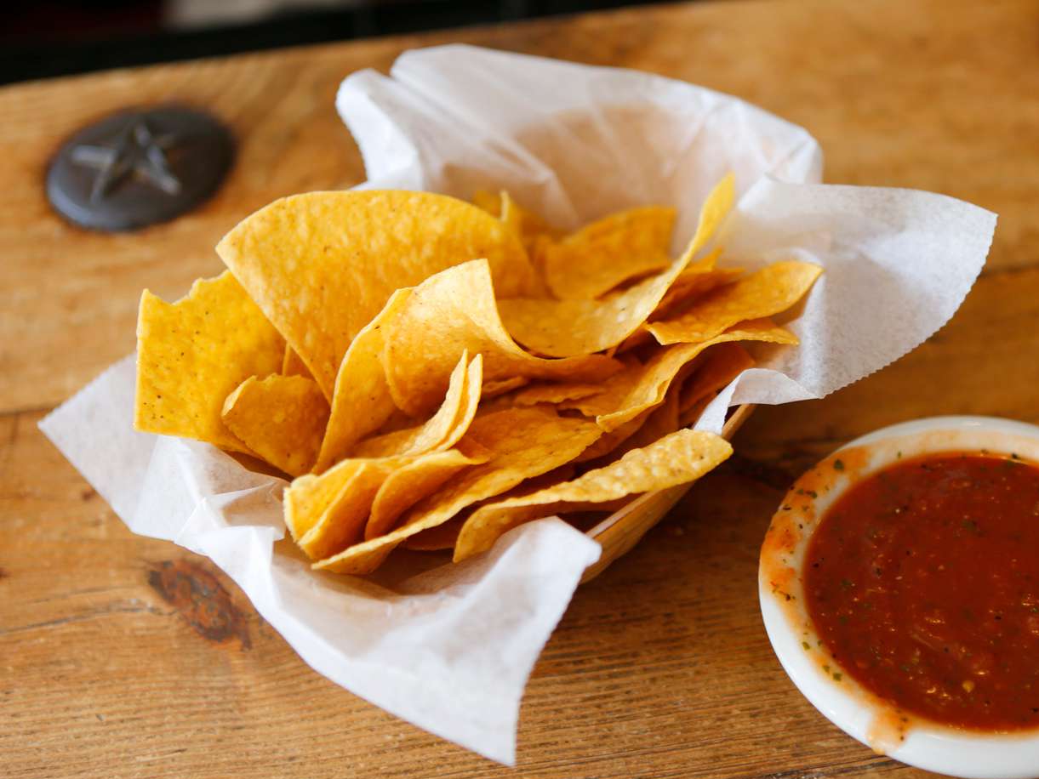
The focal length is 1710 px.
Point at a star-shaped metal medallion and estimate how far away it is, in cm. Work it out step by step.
Position in the image: (139, 167)
Endpoints: (48, 194), (232, 142)
Apparent span = √((232 − 48)² + (194 − 142)²) = 191 px
Actual span ≈ 6.7 cm
Depth = focal length × actual span ÷ apparent span = 1710 × 6.7 ÷ 191 = 60.0 cm
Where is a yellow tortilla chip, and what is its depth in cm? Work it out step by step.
Position in the image: (360, 262)
Endpoints: (240, 282), (513, 236)
Apparent span = √((513 − 240)² + (282 − 236)²) = 277 px
Actual span ≈ 7.5 cm
Depth = focal length × actual span ÷ apparent span = 1710 × 7.5 ÷ 277 = 46.3 cm
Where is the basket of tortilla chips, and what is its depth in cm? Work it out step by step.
Position in the image: (461, 364)
Endpoints: (139, 379), (793, 344)
Apparent span = √((793 − 139)² + (379 − 344)²) = 655 px
Actual span ≈ 17.4 cm
Depth = focal length × actual span ÷ apparent span = 1710 × 17.4 ÷ 655 = 45.4 cm
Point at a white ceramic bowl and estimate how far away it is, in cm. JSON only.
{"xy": [946, 738], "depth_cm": 40.2}
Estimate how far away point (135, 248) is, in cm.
56.8
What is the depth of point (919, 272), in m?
0.473
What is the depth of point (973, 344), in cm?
52.2
